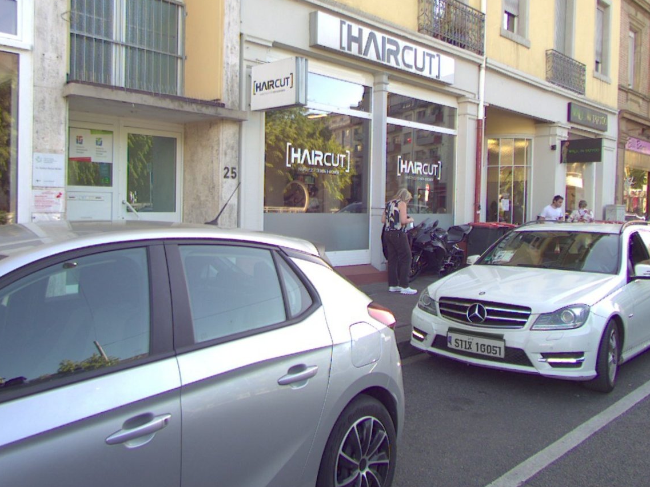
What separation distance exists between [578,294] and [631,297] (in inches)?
29.6

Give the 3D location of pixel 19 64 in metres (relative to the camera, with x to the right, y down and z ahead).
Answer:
(-3.15, -1.77, 5.43)

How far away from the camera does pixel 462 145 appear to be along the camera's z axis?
12498 millimetres

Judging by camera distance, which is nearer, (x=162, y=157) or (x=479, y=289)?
(x=479, y=289)

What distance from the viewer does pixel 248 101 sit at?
7.84 meters

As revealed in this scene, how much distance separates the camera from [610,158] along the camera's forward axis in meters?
18.9

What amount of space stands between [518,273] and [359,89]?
563 cm

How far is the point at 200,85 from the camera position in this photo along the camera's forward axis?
7738mm

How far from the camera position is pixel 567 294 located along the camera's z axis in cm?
523

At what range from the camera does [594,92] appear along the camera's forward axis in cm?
1749

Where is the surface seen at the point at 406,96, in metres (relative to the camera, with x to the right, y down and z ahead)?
(1.51, -2.72, 10.97)

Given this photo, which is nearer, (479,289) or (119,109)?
(479,289)

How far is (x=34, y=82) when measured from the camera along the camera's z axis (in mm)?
5587

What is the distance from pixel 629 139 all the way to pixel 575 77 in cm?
479

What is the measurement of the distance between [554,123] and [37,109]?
1387cm

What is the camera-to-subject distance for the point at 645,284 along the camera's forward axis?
5.98 meters

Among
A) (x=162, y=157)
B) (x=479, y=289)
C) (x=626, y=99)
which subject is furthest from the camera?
(x=626, y=99)

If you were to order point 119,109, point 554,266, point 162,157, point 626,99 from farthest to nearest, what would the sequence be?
1. point 626,99
2. point 162,157
3. point 119,109
4. point 554,266

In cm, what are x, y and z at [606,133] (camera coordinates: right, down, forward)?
(856, -331, 1861)

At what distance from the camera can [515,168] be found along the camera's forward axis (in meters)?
18.0

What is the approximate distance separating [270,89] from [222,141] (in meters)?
0.93

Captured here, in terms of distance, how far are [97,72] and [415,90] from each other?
20.8 ft
